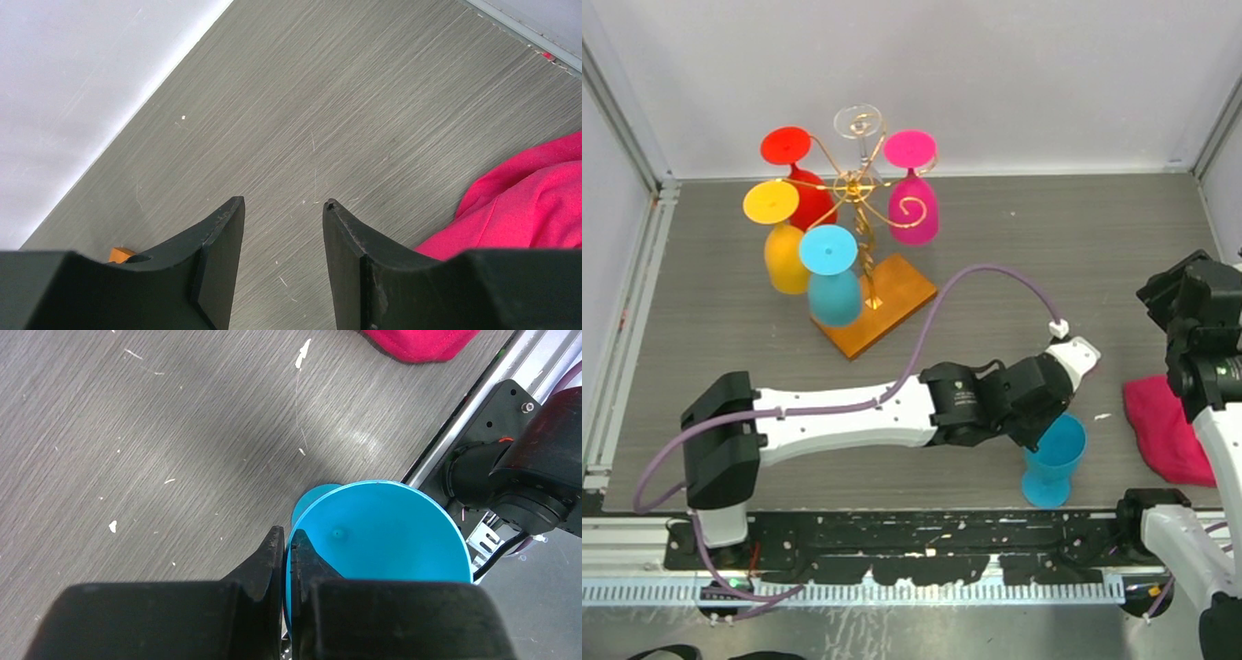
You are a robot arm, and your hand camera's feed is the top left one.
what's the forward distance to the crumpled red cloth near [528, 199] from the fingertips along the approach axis Approx. 43 millimeters
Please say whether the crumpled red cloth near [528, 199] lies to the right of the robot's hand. Yes
